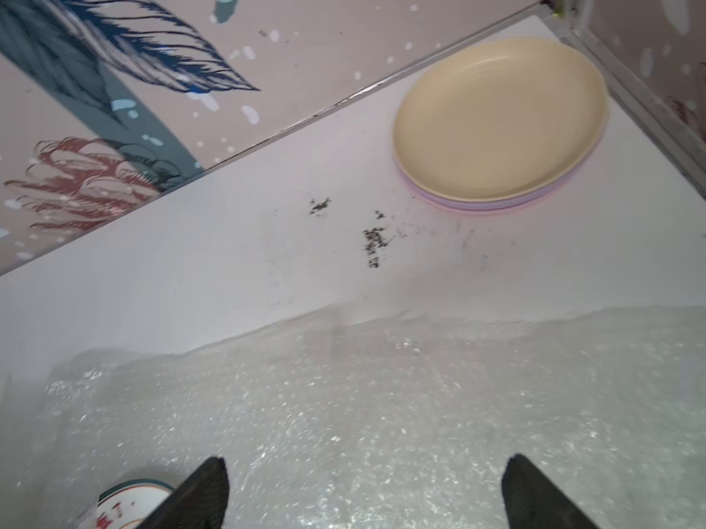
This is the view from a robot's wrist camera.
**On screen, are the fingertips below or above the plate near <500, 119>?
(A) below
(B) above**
(A)

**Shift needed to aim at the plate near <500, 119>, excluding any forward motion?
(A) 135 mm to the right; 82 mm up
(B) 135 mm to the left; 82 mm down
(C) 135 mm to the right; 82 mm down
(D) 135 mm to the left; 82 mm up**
(A)

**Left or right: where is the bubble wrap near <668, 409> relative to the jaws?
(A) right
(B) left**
(A)

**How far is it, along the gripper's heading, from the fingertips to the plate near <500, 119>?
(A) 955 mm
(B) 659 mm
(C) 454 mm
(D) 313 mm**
(D)

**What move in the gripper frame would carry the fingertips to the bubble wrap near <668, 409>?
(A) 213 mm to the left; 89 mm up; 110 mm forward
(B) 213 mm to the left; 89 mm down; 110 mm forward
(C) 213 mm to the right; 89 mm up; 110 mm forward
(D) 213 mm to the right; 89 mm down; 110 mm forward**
(D)

